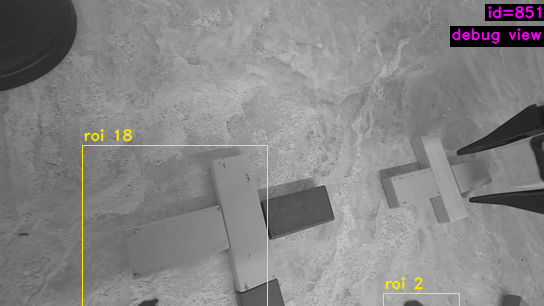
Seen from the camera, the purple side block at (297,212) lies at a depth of 0.20 m.
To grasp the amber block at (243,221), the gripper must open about 0.03 m.
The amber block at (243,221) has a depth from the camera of 0.18 m.
